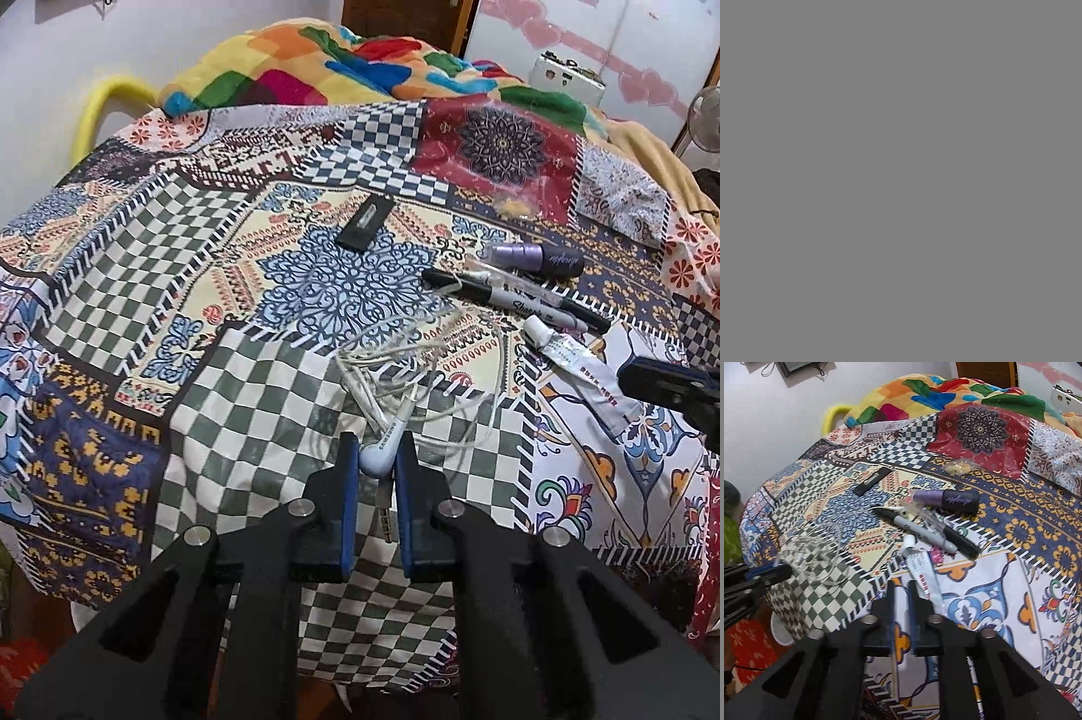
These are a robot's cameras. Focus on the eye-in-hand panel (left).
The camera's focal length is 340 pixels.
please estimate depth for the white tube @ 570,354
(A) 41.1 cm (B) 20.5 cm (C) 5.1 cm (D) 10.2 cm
(B) 20.5 cm

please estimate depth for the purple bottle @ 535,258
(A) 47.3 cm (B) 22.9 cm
(B) 22.9 cm

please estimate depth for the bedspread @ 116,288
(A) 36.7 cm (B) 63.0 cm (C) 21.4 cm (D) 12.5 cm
(C) 21.4 cm

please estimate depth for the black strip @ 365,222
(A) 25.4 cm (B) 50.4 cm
(A) 25.4 cm

